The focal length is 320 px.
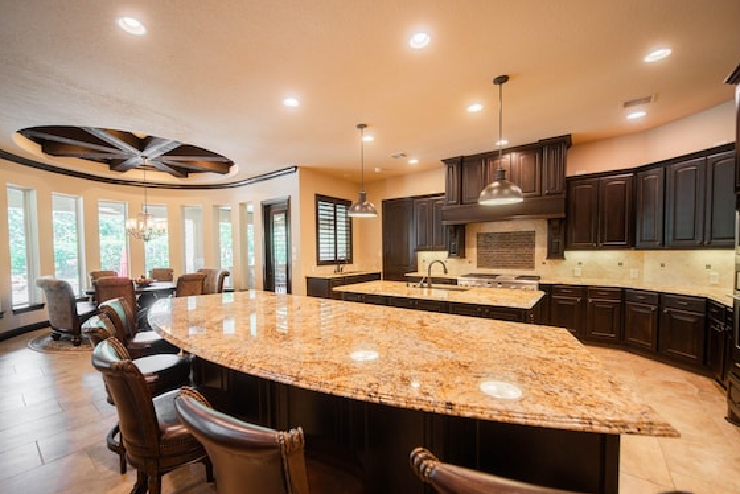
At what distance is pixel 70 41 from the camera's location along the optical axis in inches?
85.5

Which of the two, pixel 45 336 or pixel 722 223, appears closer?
pixel 722 223

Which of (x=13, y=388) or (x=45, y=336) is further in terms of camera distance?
(x=45, y=336)

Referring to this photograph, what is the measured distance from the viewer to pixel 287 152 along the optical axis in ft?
16.0

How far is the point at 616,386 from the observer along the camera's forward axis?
3.59ft

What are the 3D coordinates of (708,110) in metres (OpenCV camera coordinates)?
(3.76, -1.51, 3.83)

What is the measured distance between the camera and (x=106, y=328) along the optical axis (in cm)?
166

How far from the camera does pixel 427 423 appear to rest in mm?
1189

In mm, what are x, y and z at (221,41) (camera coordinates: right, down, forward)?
(-1058, -1443, 2260)

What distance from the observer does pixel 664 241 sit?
4.06m

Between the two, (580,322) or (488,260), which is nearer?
(580,322)

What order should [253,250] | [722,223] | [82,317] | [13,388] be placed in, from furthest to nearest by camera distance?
[253,250], [82,317], [722,223], [13,388]

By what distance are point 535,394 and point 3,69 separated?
428 cm

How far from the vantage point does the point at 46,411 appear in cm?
252

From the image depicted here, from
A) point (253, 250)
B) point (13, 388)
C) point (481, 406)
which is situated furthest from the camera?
point (253, 250)

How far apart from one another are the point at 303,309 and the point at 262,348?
960mm

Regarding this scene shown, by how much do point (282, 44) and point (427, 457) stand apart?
2629 millimetres

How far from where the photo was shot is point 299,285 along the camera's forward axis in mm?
5700

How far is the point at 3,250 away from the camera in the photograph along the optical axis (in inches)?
179

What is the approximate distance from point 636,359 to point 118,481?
16.8ft

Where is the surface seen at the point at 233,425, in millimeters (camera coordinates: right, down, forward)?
(-325, 424, 716)

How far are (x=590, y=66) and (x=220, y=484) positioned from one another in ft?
12.0

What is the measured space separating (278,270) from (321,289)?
1268 mm
